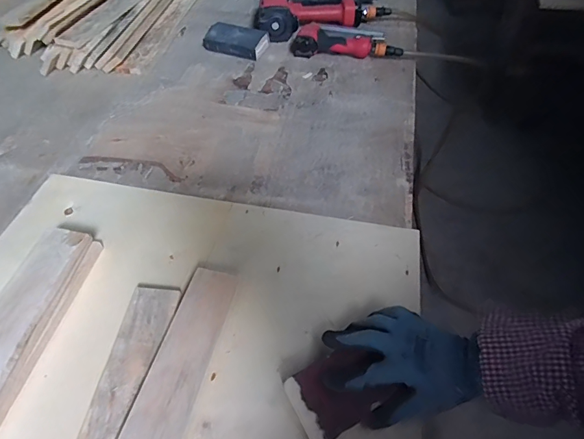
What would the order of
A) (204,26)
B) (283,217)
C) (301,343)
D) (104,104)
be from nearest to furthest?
(301,343)
(283,217)
(104,104)
(204,26)

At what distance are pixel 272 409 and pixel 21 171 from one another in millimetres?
601

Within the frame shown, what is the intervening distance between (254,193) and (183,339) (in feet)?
0.912

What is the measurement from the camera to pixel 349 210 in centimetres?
63.1

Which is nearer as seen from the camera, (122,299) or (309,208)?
(122,299)

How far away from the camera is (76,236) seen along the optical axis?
52.6cm

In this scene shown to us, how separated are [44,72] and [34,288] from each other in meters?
0.616

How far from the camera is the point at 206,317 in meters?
0.477

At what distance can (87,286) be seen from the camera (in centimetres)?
53.6

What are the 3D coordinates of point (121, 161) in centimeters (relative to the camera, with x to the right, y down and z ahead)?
(-30.8, -10.5, 71.3)

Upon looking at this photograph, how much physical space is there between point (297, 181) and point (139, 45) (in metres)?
0.558

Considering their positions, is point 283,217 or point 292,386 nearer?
point 292,386

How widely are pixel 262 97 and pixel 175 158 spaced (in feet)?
0.774

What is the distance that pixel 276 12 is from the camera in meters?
0.897

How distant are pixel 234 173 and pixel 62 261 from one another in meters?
0.302

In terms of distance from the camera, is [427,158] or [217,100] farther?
[427,158]

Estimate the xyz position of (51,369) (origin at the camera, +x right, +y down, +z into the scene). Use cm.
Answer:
(-28.6, 17.8, 47.1)

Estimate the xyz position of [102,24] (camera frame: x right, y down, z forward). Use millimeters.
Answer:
(-428, -441, 895)

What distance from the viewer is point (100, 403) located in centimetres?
42.9

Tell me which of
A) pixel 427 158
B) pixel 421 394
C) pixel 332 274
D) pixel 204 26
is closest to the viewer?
pixel 421 394

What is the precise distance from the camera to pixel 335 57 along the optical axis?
2.987 ft

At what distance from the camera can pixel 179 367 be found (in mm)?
442

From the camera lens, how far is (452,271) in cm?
140.0
